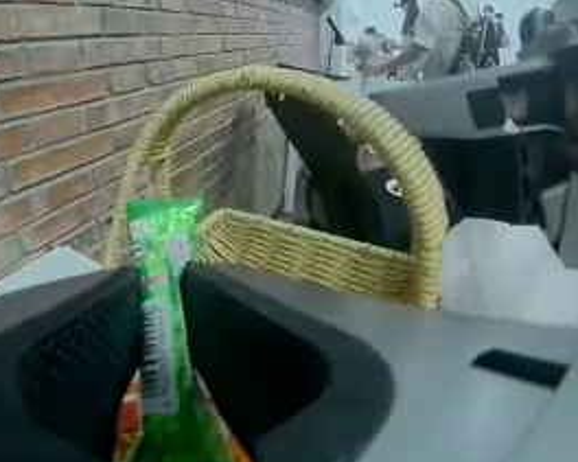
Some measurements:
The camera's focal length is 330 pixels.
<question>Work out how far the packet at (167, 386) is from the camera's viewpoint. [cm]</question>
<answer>11.8</answer>
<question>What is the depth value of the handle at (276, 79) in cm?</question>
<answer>11.3</answer>
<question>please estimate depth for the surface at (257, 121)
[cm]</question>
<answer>139.6</answer>
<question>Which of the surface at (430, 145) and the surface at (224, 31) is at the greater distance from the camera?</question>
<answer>surface at (224, 31)</answer>
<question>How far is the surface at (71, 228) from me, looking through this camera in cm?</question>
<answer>52.8</answer>
